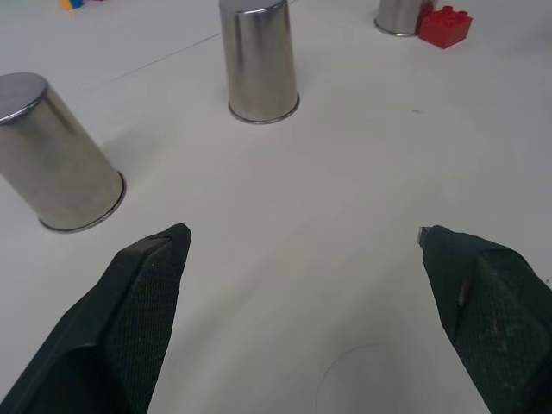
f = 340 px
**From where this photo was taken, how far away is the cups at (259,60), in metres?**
0.237 m.

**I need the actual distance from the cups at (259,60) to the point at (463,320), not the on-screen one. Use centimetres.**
21.3 cm.

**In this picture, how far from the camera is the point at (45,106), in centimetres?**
17.6 cm.

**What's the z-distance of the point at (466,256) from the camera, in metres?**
0.076 m.

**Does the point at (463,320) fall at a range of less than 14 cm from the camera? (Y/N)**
Y.

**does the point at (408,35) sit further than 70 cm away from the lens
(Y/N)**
N.

